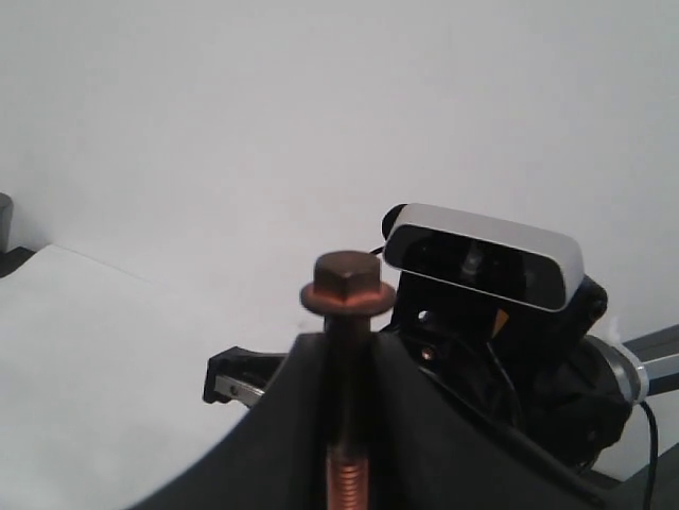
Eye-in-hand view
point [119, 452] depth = 52.0 cm.
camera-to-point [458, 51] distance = 58.8 cm.
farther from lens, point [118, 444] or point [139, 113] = Point [139, 113].
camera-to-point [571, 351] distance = 18.9 cm.
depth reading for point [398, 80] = 60.8 cm.
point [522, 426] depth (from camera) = 20.3 cm.
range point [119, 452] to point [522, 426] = 45.1 cm.
